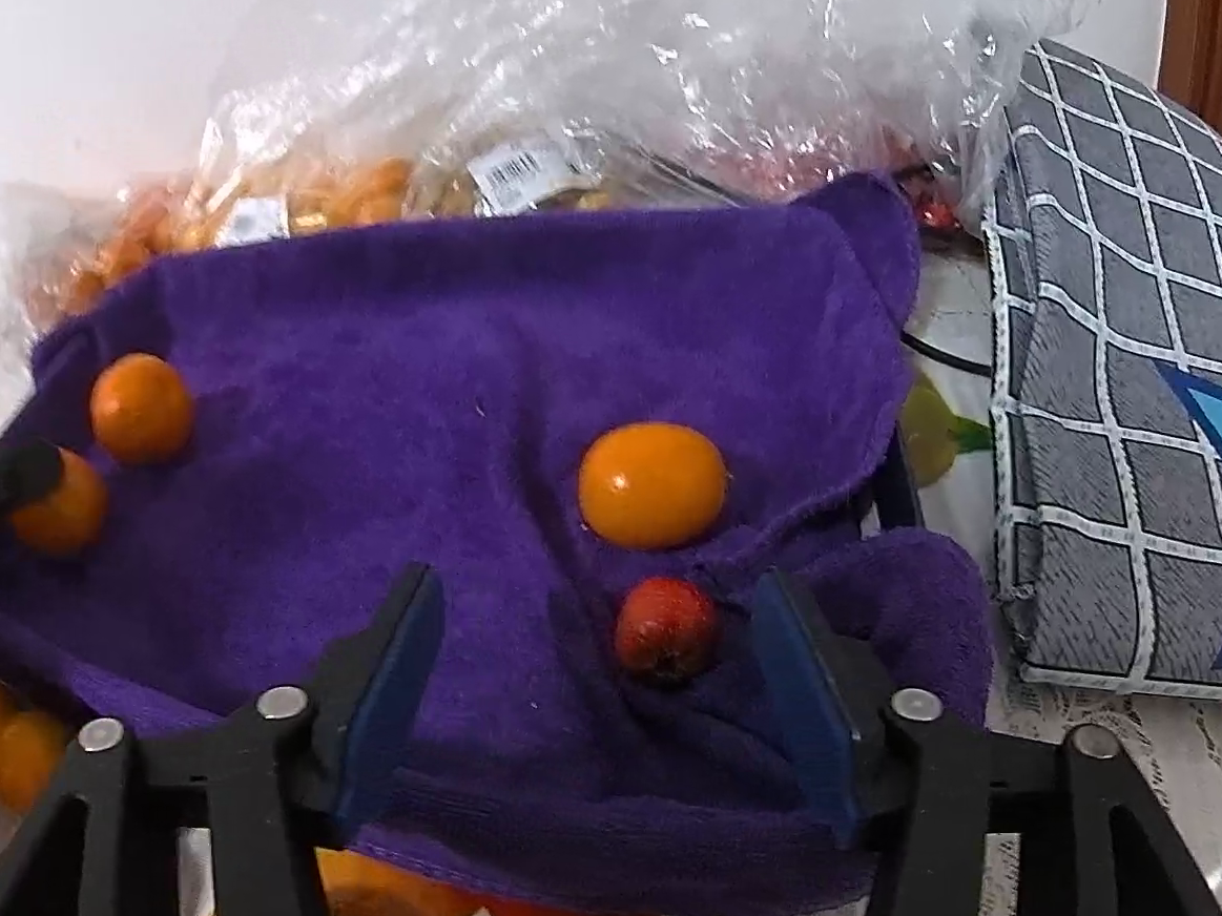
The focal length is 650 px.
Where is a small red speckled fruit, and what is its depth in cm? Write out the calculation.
Pixel: (670, 623)
Opposite edges: (617, 621), (716, 642)
Apparent span = √((716 - 617)² + (642 - 621)²) = 101 px
Real span ≈ 2.1 cm
Depth = focal length × real span / apparent span = 650 × 2.1 / 101 = 13.5 cm
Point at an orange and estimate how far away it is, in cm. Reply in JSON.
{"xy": [140, 400], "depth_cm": 18.9}
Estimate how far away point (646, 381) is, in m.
0.211
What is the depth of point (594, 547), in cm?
16.1
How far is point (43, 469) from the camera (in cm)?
15.0
